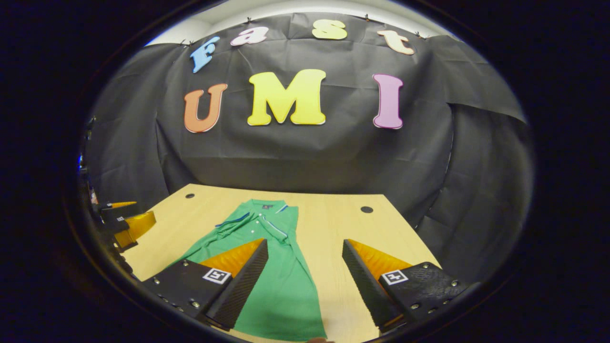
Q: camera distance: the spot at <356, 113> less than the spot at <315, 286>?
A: nope
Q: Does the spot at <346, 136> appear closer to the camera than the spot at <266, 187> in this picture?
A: yep
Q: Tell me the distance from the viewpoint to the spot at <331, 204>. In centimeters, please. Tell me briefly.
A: 63.5 cm.
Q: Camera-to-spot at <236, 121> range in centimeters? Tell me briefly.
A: Maybe 64.8 cm.
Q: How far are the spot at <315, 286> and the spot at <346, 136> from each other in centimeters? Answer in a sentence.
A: I'd say 63.1 cm.
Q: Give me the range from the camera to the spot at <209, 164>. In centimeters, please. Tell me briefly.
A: Estimated at 71.9 cm.
